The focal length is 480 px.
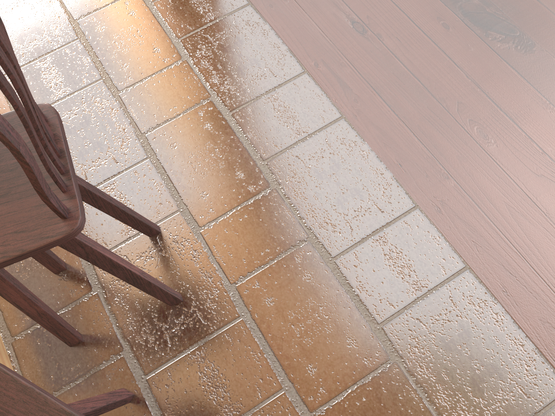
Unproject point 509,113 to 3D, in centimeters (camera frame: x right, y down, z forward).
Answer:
(100, -41, 208)

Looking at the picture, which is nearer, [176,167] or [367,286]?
[367,286]

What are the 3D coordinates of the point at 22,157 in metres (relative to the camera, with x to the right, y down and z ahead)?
(-0.42, -0.08, 0.79)

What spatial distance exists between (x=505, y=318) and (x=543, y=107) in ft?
3.14

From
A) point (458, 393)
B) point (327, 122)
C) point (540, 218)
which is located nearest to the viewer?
point (458, 393)

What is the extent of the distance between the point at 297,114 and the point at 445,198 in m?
0.73

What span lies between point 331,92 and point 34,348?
1.61m

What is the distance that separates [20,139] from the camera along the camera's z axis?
77cm

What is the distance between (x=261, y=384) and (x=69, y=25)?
199cm

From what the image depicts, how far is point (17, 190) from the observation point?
1.10m

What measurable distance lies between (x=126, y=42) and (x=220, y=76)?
1.75 ft

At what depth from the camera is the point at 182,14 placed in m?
2.42

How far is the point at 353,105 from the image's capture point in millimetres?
2145

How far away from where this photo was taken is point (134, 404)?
1707 mm

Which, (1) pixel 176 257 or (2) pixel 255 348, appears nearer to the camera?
(2) pixel 255 348

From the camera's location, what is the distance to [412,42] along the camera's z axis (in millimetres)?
2263

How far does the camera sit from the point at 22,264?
1.95 m

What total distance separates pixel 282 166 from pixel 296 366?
816mm

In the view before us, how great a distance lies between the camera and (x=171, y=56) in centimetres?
232

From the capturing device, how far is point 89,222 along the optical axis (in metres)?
2.00

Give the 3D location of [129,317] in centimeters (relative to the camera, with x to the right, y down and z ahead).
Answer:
(-56, 42, 183)

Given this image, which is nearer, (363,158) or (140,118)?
(363,158)

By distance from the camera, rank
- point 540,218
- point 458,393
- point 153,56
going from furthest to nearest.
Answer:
point 153,56 → point 540,218 → point 458,393
